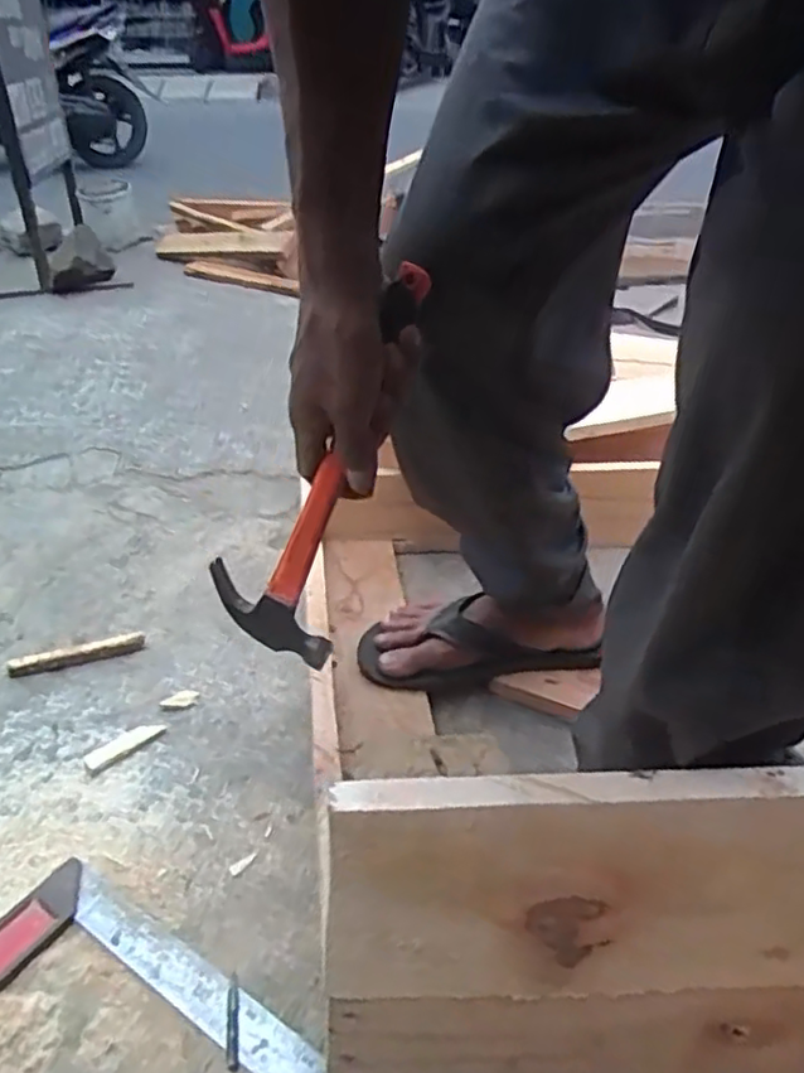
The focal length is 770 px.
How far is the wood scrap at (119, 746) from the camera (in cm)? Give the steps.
Edges: (86, 770), (161, 724)
Actual size ~ 8.6 cm
Apparent size = sqrt((161 - 86)**2 + (770 - 724)**2) = 88 px
Depth = focal length * actual size / apparent size = 770 * 8.6 / 88 = 75.2 cm
